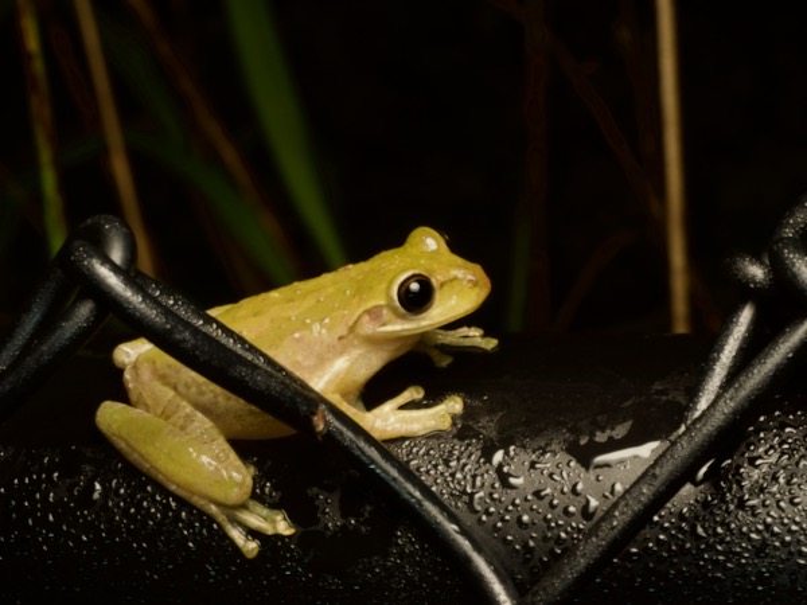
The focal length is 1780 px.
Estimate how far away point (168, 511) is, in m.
0.142
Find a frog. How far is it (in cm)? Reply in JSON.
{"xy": [316, 354], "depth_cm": 20.1}
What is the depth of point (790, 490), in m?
0.135
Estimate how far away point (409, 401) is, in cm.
14.6
